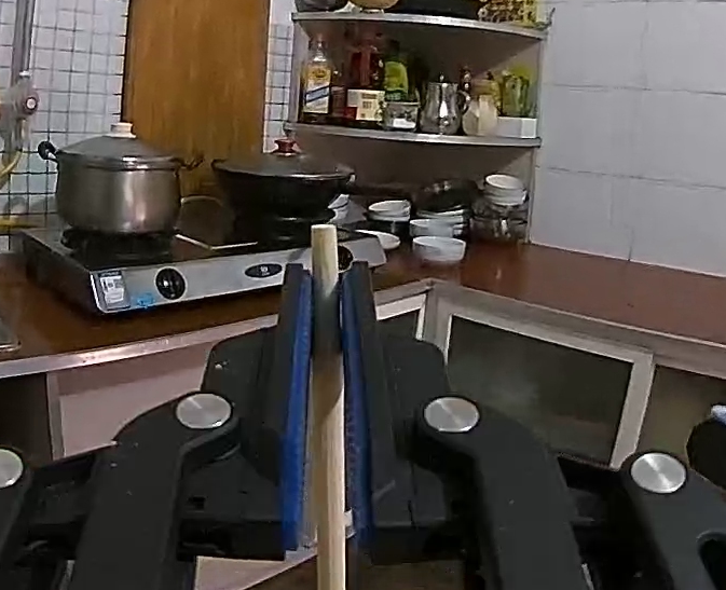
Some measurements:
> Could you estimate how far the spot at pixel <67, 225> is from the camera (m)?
Maybe 1.27 meters.
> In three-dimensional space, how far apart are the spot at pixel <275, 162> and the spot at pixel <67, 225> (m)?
About 0.48 meters.
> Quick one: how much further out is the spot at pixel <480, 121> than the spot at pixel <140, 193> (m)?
I'd say 0.67 meters.
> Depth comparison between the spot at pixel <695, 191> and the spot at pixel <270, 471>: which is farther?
The spot at pixel <695, 191> is deeper.
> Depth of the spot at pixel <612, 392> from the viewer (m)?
1.32 meters or so.
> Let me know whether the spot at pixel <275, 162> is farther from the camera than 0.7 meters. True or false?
true
